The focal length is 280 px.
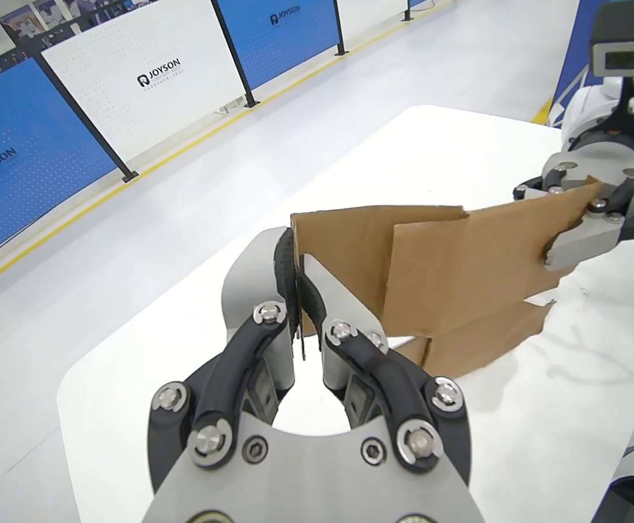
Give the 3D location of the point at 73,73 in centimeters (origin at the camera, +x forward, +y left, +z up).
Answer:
(185.8, 177.9, 137.1)

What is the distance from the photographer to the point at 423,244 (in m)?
0.14

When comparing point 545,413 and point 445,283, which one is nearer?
point 445,283

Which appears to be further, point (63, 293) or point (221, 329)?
point (63, 293)

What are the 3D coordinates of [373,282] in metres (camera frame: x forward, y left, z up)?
(0.152, -0.030, -0.011)

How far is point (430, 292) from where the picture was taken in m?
0.16

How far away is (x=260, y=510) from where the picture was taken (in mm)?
49

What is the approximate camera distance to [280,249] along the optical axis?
121 mm

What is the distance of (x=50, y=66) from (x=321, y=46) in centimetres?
260.6

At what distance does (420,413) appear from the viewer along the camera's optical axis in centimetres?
6.5

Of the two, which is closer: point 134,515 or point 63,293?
point 134,515

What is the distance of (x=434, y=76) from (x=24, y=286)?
11.851 ft

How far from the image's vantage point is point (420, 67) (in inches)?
104.05

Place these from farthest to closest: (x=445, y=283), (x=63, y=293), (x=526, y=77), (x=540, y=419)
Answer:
1. (x=526, y=77)
2. (x=63, y=293)
3. (x=540, y=419)
4. (x=445, y=283)

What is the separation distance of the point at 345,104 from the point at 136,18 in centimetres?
176.5

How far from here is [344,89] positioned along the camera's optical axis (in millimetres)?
2639

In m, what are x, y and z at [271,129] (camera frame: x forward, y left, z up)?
(2.388, 0.391, 1.141)

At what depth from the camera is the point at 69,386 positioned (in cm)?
42.5

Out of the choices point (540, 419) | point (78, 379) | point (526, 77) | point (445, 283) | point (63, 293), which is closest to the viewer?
point (445, 283)

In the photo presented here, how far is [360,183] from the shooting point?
22.66 inches

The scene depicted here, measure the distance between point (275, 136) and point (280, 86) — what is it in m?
1.20

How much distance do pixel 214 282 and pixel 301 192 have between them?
26.1 centimetres

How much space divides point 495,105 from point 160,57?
8.701 feet
